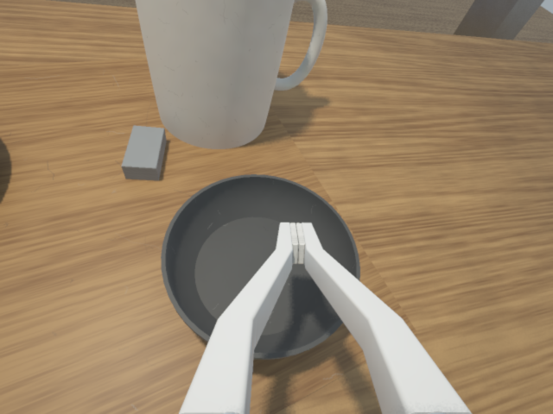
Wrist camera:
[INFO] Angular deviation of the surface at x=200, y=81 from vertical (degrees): 2
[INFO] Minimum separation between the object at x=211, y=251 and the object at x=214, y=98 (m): 0.054
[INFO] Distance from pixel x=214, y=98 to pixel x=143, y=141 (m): 0.060
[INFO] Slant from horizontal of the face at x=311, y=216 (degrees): 62
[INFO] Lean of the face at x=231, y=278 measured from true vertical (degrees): 90
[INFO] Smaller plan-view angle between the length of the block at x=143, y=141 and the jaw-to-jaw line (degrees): 86
